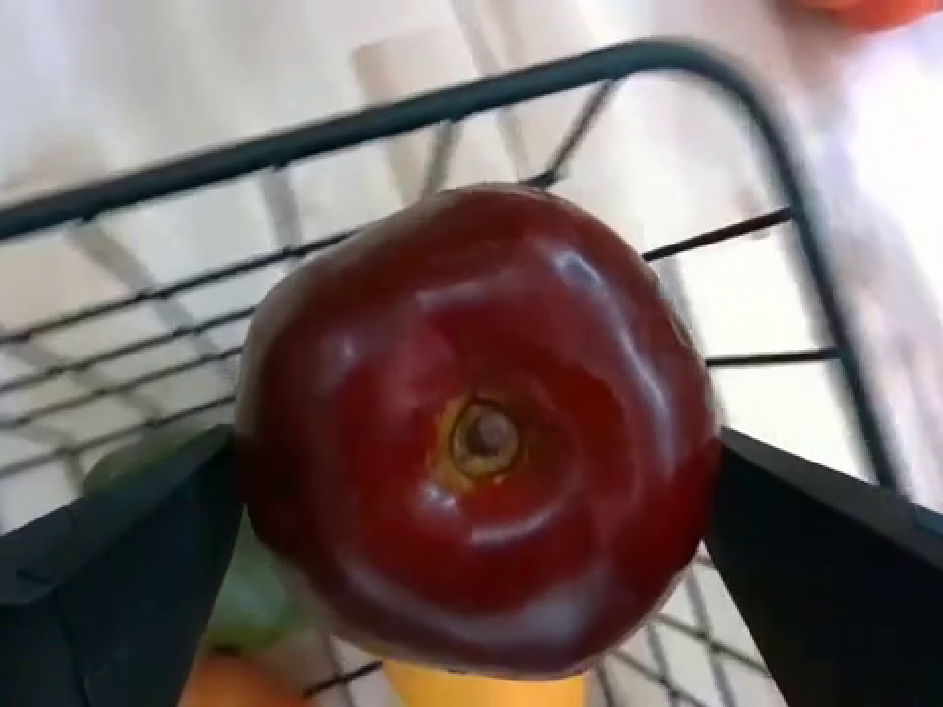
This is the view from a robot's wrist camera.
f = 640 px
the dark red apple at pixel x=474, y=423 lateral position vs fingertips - left by 3 mm
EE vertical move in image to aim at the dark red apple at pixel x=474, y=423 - up
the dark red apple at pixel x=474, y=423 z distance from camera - 84 mm
